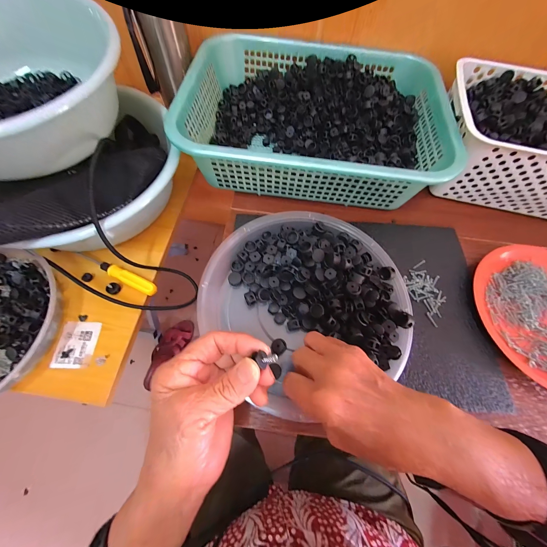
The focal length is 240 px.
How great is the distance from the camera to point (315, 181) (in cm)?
33.0

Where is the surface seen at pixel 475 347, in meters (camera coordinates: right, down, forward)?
(0.251, 0.092, 0.294)

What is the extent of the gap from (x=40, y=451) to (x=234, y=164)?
5.951 feet

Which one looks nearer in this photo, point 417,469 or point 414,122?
point 417,469

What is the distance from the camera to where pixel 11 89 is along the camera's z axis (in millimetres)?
342

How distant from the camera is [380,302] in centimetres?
26.7

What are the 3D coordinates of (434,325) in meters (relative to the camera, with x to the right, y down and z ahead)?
(0.204, 0.067, 0.302)

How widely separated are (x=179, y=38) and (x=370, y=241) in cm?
42.9

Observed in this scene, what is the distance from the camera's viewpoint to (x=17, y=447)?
3.795ft

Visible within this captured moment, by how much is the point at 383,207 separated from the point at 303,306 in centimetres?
21.6

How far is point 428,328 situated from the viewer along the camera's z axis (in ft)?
0.984

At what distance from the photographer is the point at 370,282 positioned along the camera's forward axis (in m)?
0.281

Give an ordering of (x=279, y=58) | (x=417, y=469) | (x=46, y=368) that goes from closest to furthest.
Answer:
1. (x=417, y=469)
2. (x=46, y=368)
3. (x=279, y=58)

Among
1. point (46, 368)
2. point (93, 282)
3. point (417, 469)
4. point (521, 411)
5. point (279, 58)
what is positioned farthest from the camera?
point (279, 58)

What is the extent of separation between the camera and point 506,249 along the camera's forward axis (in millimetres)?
345

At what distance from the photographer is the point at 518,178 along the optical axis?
328 mm

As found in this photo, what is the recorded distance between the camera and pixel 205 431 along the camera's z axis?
0.157 metres

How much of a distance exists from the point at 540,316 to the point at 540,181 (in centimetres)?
18.2

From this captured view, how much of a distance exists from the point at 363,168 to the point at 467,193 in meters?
0.203

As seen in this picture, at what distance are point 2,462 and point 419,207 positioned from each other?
1.945 meters

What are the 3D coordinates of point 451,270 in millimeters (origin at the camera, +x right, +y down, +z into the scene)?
(255, -4, 339)

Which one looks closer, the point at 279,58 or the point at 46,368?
the point at 46,368
